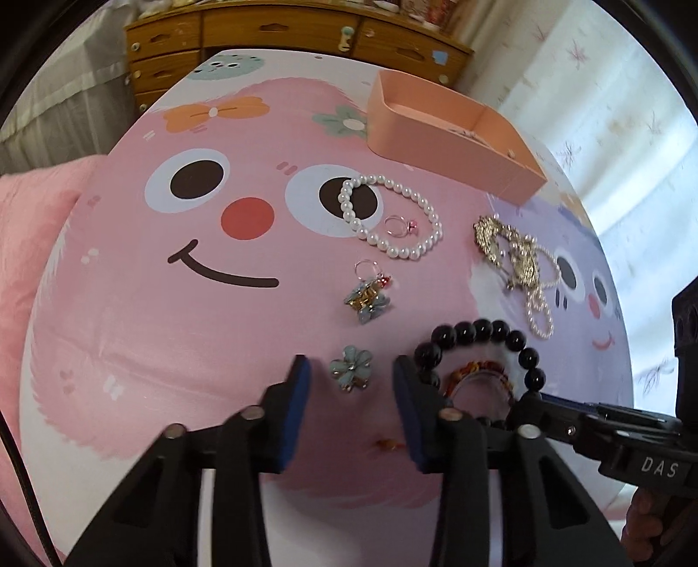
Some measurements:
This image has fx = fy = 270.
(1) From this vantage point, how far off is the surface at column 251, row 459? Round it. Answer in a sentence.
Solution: The surface at column 251, row 459 is at a depth of 0.06 meters.
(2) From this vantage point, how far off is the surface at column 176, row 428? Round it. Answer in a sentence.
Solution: The surface at column 176, row 428 is at a depth of 0.07 meters.
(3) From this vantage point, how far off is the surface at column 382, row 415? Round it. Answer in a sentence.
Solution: The surface at column 382, row 415 is at a depth of 0.13 meters.
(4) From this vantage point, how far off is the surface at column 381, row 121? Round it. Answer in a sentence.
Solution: The surface at column 381, row 121 is at a depth of 0.18 meters.
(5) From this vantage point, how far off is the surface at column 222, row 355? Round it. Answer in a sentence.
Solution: The surface at column 222, row 355 is at a depth of 0.12 meters.
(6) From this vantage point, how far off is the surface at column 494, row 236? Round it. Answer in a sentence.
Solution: The surface at column 494, row 236 is at a depth of 0.20 meters.
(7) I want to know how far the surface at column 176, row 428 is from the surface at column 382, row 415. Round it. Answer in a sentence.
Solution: The segment joining the surface at column 176, row 428 and the surface at column 382, row 415 has a length of 0.10 meters.
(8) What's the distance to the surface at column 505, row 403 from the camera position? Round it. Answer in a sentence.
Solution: The depth of the surface at column 505, row 403 is 0.15 meters.
